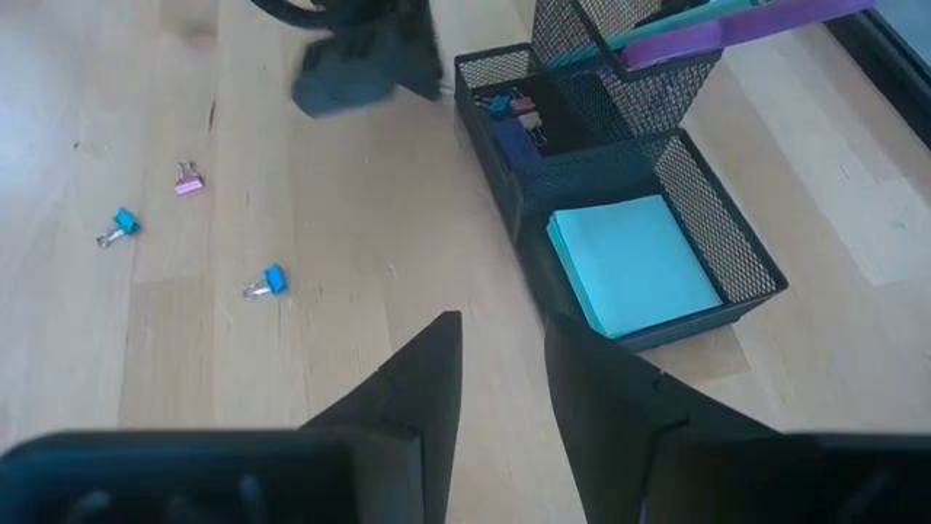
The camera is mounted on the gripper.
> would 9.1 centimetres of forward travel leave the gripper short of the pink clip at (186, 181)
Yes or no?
Yes
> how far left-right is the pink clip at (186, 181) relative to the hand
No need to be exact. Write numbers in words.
Left: nineteen centimetres
